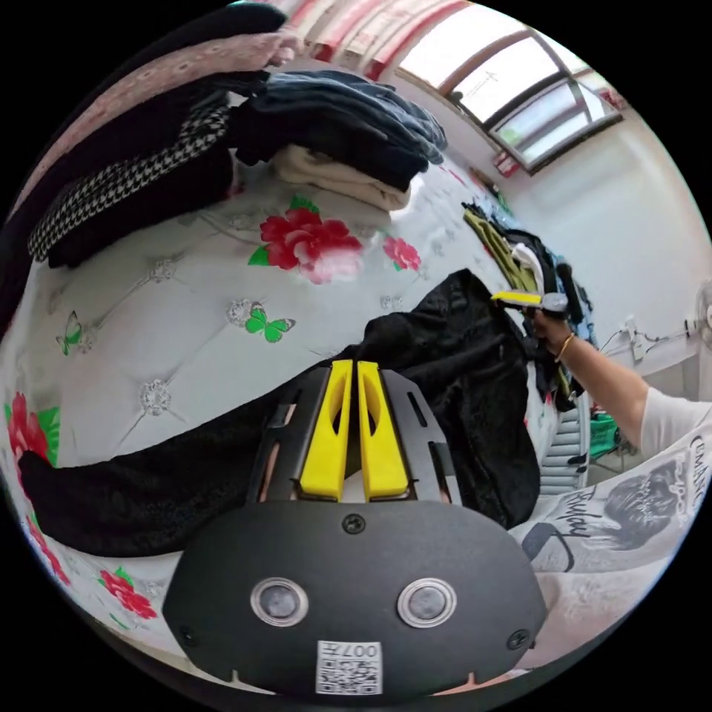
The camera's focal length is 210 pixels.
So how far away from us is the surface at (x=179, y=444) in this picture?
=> It's roughly 13.9 cm from the lens.
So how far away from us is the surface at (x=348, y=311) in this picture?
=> It's roughly 25.3 cm from the lens.
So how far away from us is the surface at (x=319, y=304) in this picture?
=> It's roughly 23.6 cm from the lens.
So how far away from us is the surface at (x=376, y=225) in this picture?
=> It's roughly 32.6 cm from the lens.
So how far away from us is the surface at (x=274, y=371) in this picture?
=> It's roughly 19.4 cm from the lens.
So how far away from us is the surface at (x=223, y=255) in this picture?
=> It's roughly 19.4 cm from the lens.
